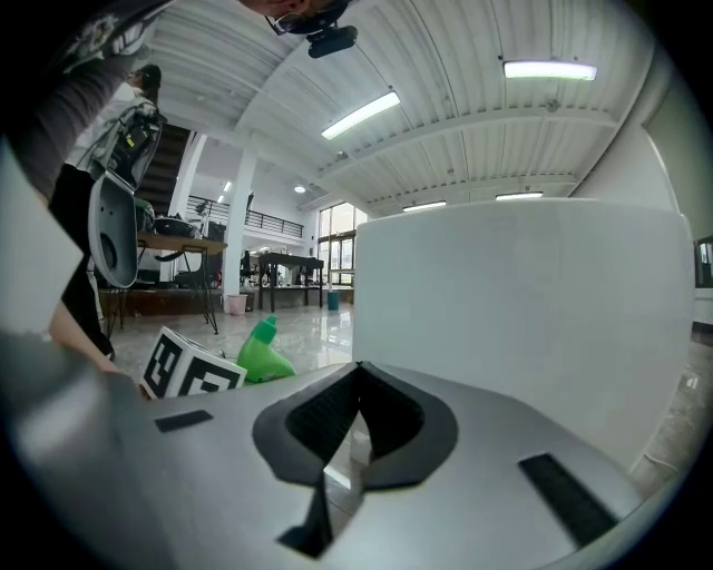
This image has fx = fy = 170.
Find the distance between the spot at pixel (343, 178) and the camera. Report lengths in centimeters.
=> 370.0 cm
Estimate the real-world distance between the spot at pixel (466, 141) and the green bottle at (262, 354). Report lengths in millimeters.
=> 3777 mm
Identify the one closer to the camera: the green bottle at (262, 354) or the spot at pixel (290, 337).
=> The green bottle at (262, 354)
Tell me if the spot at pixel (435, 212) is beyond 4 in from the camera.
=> Yes
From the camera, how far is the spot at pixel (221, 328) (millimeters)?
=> 1313 mm
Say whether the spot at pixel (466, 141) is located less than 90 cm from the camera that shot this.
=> No
